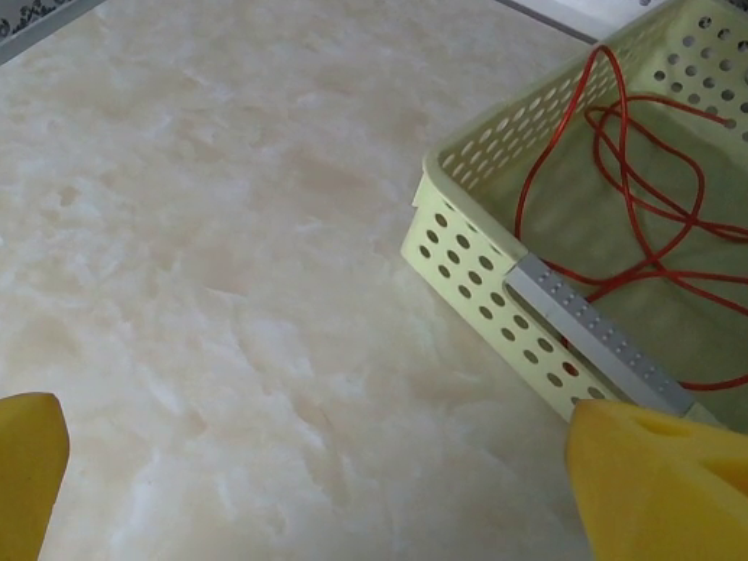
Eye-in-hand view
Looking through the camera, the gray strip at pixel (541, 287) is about 0.228 metres away.
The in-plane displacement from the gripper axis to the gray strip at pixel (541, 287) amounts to 0.091 metres right and 0.053 metres down.
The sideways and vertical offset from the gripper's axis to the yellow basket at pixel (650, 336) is 0.187 metres right and 0.125 metres down.
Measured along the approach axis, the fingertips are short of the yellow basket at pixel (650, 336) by 0.186 metres.
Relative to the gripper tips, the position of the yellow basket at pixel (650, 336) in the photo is higher.
